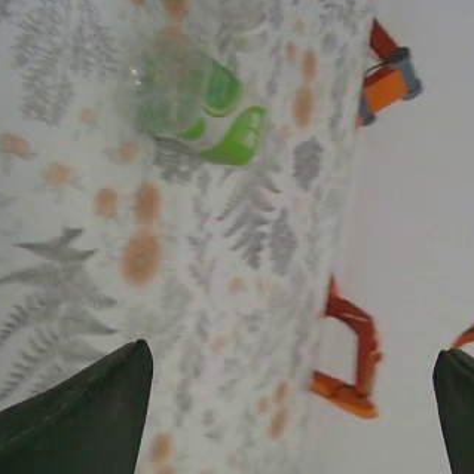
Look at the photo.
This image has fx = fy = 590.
What's the grasp width for the bottle at x=182, y=97? Answer: 56 mm
Need the bottle at x=182, y=97's length. Answer: 106 mm
The green label at x=238, y=146 is how far from the camera? Answer: 420 mm
If I'm looking through this camera, how far away is the bottle at x=182, y=97? Answer: 377 mm
The bottle at x=182, y=97 from the green label at x=238, y=146, distance? Answer: 58 mm
